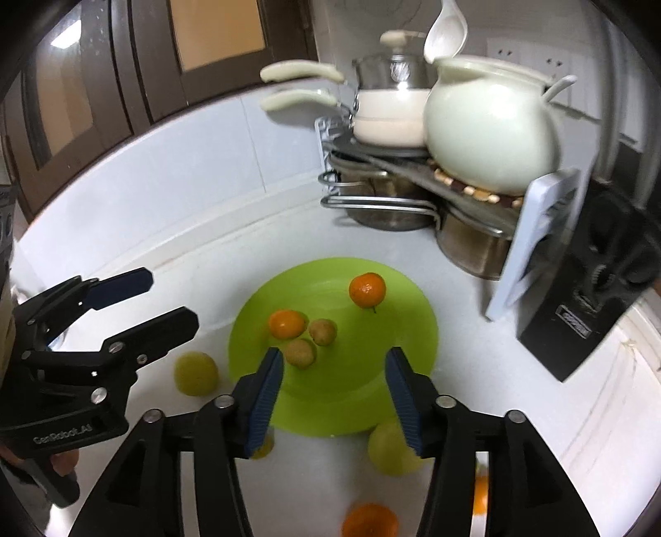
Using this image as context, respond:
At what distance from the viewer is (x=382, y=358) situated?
23.7 cm

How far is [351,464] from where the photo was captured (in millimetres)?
173

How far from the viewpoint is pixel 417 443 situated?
0.209 ft

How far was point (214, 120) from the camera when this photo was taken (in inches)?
13.12

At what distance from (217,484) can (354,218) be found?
0.419 metres

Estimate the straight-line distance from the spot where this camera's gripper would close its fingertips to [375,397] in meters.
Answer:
0.103

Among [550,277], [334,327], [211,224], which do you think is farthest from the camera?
[211,224]

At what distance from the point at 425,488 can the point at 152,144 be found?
22.69 inches

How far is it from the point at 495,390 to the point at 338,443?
156 mm

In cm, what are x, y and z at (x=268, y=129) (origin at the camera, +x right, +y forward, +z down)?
(-11.8, 38.7, -27.9)

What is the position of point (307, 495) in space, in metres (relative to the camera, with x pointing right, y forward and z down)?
(-0.022, 0.156, 0.174)

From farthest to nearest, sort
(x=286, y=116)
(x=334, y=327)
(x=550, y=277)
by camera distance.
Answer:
(x=286, y=116), (x=550, y=277), (x=334, y=327)

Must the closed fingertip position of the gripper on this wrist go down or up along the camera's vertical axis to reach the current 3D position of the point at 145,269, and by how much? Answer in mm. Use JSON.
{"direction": "up", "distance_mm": 47}

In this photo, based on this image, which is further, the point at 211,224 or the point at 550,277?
the point at 211,224

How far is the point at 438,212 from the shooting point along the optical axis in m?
0.316

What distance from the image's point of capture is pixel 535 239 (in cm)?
16.3

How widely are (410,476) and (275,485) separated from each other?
0.373 feet

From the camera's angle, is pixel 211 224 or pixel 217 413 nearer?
pixel 217 413

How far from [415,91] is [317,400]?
37.6 cm

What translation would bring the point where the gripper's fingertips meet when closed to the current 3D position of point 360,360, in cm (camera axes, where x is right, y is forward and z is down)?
(2.5, 11.1, 3.8)

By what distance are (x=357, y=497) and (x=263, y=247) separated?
37.2 cm

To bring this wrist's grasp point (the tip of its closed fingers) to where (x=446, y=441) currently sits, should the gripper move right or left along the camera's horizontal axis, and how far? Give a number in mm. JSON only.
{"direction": "right", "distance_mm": 30}

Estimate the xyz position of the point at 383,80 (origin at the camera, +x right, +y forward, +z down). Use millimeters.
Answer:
(67, 259, -276)

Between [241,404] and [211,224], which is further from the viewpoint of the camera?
[211,224]

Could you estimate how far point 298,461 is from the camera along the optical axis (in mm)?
179

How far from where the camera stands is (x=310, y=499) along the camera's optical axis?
153 mm

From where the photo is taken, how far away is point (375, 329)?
0.865 ft
